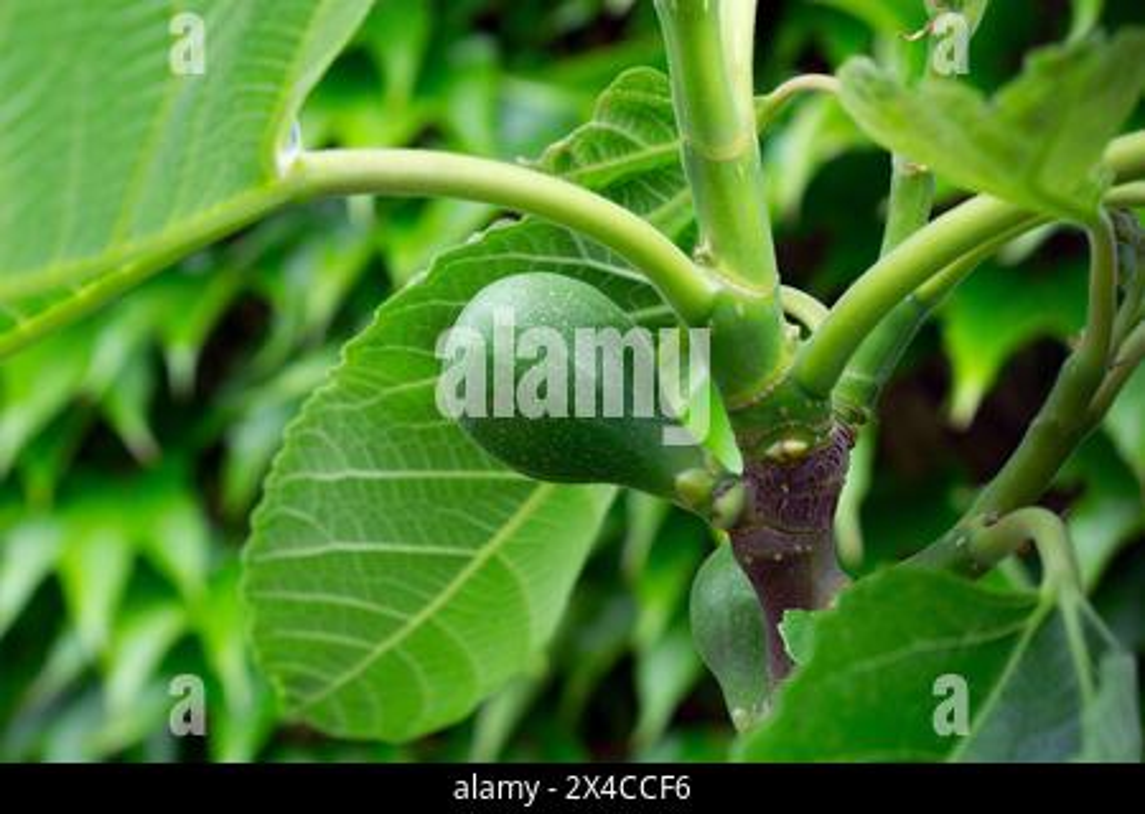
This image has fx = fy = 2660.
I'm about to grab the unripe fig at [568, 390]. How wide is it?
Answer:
2.7 centimetres
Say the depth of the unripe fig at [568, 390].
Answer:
38.0 centimetres
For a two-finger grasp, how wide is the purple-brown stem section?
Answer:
1.4 centimetres
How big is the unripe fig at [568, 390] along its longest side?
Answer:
4.4 centimetres
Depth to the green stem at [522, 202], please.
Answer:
36.8 centimetres
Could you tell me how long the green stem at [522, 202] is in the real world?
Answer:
6.0 centimetres
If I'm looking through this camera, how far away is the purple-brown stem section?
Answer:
37.3 centimetres
